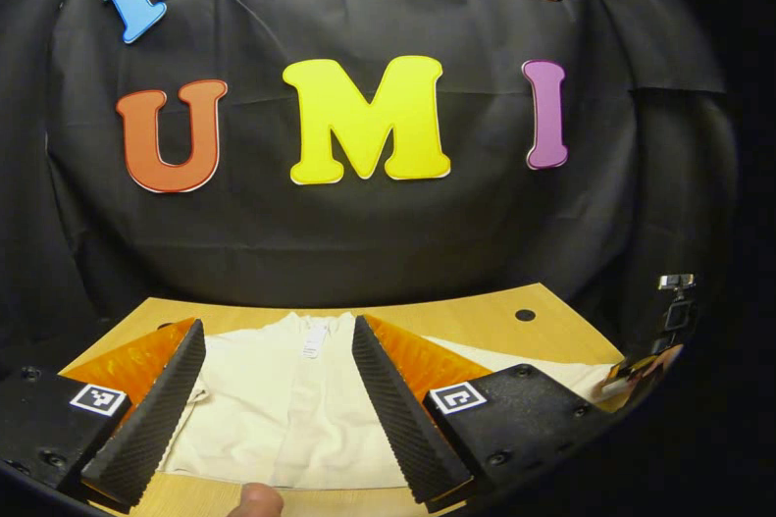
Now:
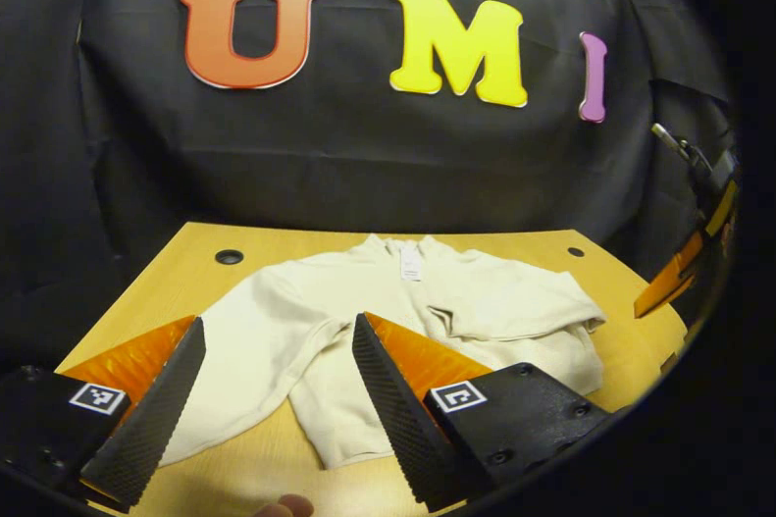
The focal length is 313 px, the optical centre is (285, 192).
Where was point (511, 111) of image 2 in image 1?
[433, 182]
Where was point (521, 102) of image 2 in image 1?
[443, 171]
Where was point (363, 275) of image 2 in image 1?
[264, 352]
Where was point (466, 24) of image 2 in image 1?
[369, 95]
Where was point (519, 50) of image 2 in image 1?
[437, 110]
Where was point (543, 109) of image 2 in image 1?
[477, 170]
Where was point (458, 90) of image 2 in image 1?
[364, 174]
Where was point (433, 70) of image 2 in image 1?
[333, 157]
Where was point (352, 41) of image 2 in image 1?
[256, 138]
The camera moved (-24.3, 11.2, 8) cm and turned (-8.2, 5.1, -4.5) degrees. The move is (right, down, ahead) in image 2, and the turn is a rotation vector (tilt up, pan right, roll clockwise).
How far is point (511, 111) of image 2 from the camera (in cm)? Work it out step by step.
Same point in image 1: (433, 182)
Lens distortion: too large to triangulate
Estimated depth ~ 54.5 cm
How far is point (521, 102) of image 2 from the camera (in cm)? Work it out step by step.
Same point in image 1: (443, 171)
Lens distortion: too large to triangulate
Estimated depth ~ 53.3 cm
